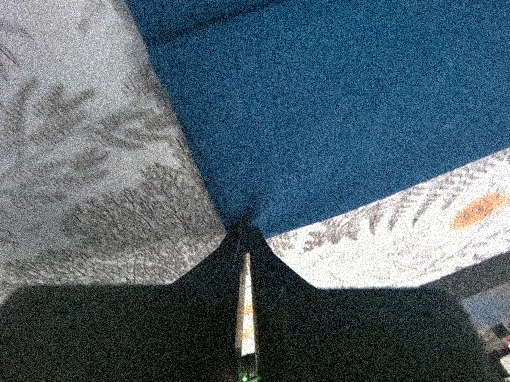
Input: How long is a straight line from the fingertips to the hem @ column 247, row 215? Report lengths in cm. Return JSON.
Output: {"value_cm": 1.1}
